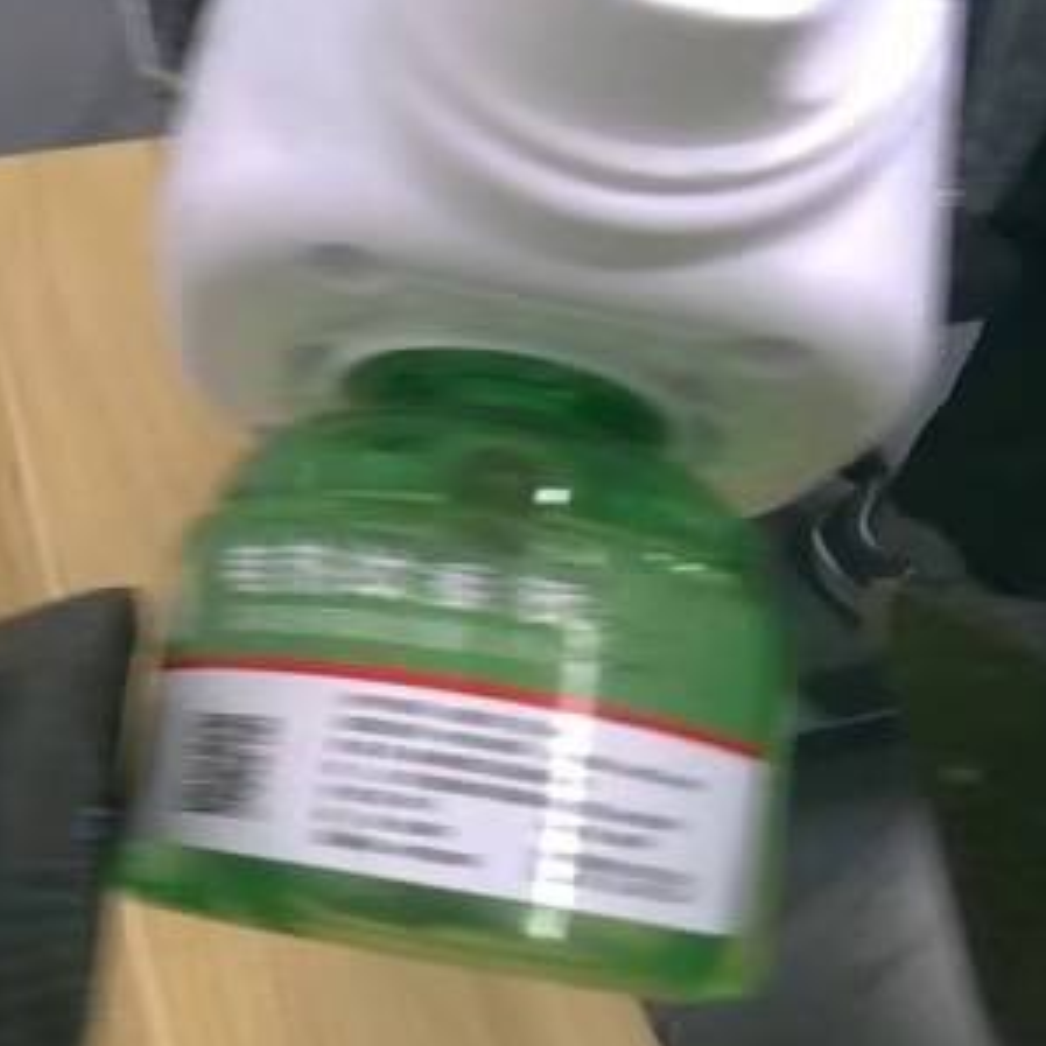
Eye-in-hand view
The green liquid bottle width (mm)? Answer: 37 mm
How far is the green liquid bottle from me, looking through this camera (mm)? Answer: 74 mm
